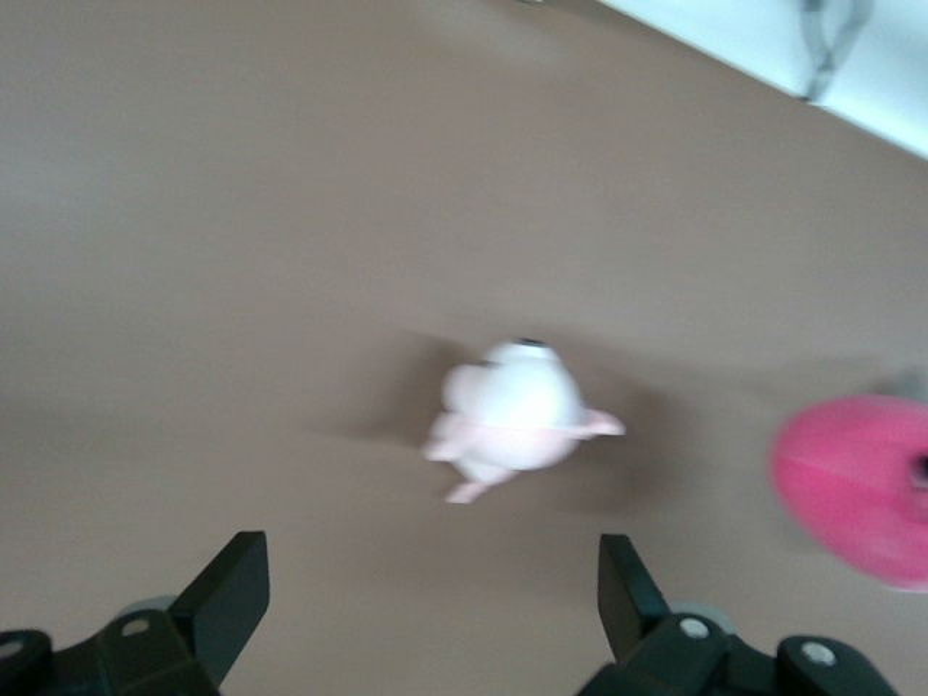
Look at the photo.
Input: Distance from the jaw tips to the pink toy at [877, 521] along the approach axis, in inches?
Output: Around 9.4 inches.
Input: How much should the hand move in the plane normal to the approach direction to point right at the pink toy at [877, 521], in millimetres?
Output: Right 311 millimetres / down 82 millimetres.
